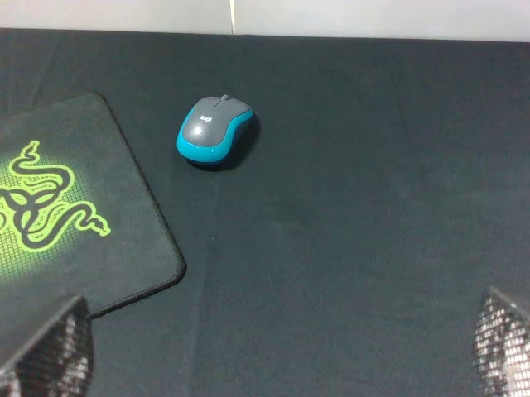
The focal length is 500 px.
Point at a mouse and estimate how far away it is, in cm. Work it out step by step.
Pixel: (213, 132)
Endpoints: (188, 114), (234, 143)
Size in pixels = sqrt((234 - 188)^2 + (143 - 114)^2) = 54 px
Physical size ≈ 5.6 cm
Distance = focal length * physical size / size in pixels = 500 * 5.6 / 54 = 51.9 cm
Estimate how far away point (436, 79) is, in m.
0.591
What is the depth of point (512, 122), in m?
0.539
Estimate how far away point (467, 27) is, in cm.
62.5
